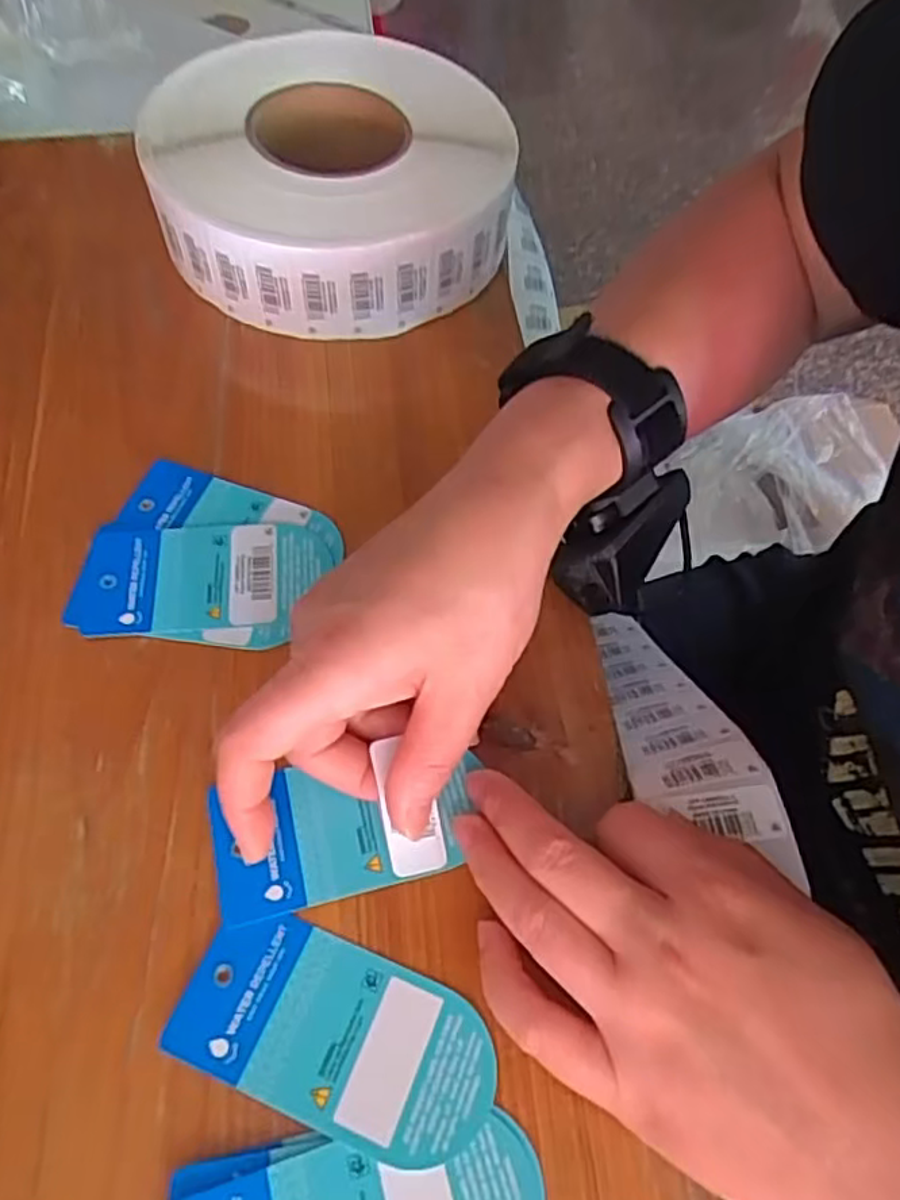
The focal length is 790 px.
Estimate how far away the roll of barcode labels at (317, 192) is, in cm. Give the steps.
Endpoints: (137, 152), (520, 152)
Actual span ≈ 19.5 cm
Span in pixels = 520 - 137 = 383 px
Depth = focal length * actual span / span in pixels = 790 * 19.5 / 383 = 40.2 cm
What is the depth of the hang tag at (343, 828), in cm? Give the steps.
Endpoints: (210, 828), (479, 765)
Actual span ≈ 9.2 cm
Span in pixels = sqrt((479 - 210)^2 + (828 - 765)^2) = 276 px
Depth = focal length * actual span / span in pixels = 790 * 9.2 / 276 = 26.3 cm
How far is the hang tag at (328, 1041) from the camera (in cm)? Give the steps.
Endpoints: (194, 970), (488, 1113)
Actual span ≈ 9.6 cm
Span in pixels = sqrt((488 - 194)^2 + (1113 - 970)^2) = 327 px
Depth = focal length * actual span / span in pixels = 790 * 9.6 / 327 = 23.2 cm
